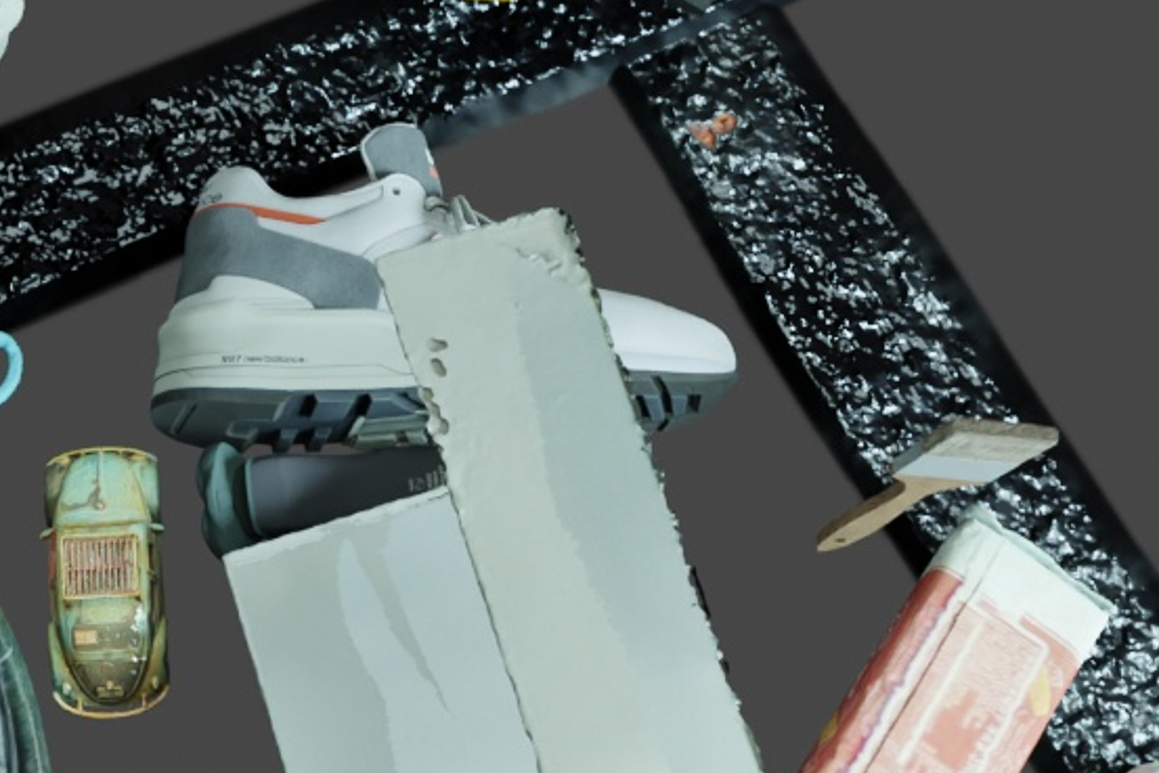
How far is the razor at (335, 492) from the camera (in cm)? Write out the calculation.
Edge pixels: (202, 520), (437, 448)
Actual size across the line of sight ≈ 9.9 cm
Apparent size = √((437 - 202)² + (520 - 448)²) = 246 px
Focal length ≈ 1920 px
Depth = focal length × actual size / apparent size = 1920 × 9.9 / 246 = 77.3 cm
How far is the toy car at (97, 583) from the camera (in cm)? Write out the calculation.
Edge pixels: (99, 447), (111, 719)
Actual size across the line of sight ≈ 10.6 cm
Apparent size = √((111 - 99)² + (719 - 447)²) = 272 px
Depth = focal length × actual size / apparent size = 1920 × 10.6 / 272 = 74.8 cm
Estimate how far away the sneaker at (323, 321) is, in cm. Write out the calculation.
Edge pixels: (151, 384), (735, 351)
Actual size across the line of sight ≈ 23.9 cm
Apparent size = √((735 - 151)² + (384 - 351)²) = 585 px
Depth = focal length × actual size / apparent size = 1920 × 23.9 / 585 = 78.4 cm
